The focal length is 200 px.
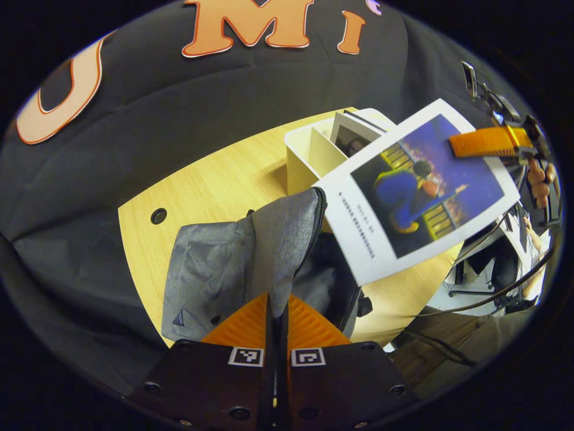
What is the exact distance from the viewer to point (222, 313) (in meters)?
0.290

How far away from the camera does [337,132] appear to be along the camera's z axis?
0.395 m

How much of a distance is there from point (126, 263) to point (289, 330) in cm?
55.4

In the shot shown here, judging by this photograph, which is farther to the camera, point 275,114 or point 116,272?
point 275,114

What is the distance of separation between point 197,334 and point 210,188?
0.423m

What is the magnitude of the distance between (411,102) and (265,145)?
0.945m

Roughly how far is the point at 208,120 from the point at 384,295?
696 millimetres

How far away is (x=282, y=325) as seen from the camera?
9.3 centimetres

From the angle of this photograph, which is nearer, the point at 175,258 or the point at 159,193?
the point at 175,258

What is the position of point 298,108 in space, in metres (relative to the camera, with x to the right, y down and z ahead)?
(0.050, -0.463, 0.627)

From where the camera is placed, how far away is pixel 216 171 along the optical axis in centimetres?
54.5

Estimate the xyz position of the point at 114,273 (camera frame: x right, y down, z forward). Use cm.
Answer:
(-50.2, 19.4, 36.4)

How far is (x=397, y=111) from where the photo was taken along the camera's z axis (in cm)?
81.5

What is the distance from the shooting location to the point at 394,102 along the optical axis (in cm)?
77.8

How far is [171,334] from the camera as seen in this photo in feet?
0.860

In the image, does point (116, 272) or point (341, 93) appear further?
point (341, 93)

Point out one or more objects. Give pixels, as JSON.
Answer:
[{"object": "bag", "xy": [251, 257]}]

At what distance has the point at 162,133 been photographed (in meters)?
0.389
